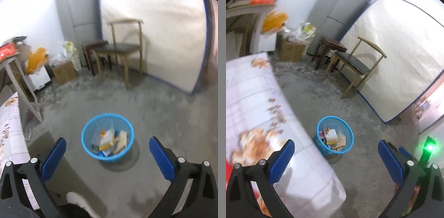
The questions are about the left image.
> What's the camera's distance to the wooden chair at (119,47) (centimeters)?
approximately 88.8 cm
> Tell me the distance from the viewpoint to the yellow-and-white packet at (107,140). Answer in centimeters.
approximately 52.5 cm
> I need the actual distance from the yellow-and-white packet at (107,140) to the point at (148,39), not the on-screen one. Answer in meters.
approximately 1.132 m
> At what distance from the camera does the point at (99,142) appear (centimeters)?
approximately 53.8 cm
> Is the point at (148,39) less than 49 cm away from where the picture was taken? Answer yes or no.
no
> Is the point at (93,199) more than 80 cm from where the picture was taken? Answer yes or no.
no
